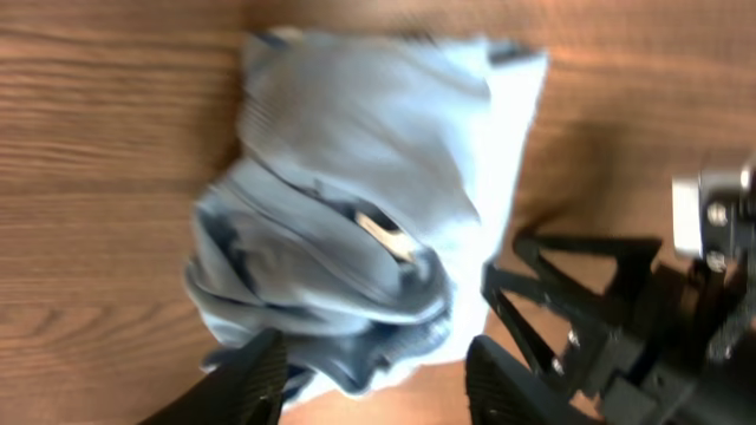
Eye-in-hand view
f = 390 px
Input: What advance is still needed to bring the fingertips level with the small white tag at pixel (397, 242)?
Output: 8.1 centimetres more.
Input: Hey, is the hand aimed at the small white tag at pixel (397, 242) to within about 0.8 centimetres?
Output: No.
